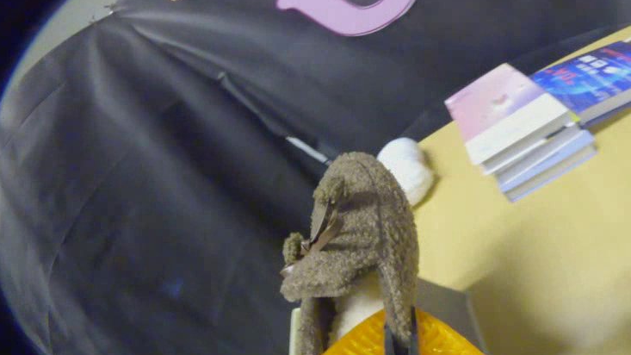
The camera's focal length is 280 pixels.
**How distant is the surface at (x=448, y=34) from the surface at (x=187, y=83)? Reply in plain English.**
Estimated: 73 centimetres.

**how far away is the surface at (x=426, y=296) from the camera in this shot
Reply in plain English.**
Maybe 24 centimetres.

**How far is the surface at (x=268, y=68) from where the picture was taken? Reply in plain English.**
79 centimetres, roughly.

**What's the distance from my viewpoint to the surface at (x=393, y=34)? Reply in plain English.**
62 centimetres from the camera.

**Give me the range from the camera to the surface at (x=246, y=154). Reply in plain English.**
It's 77 centimetres away.

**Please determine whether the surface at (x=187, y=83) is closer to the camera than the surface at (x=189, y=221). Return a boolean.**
False

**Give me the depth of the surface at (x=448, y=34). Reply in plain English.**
Roughly 57 centimetres.

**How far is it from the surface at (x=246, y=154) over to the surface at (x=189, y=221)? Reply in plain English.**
The distance is about 27 centimetres.

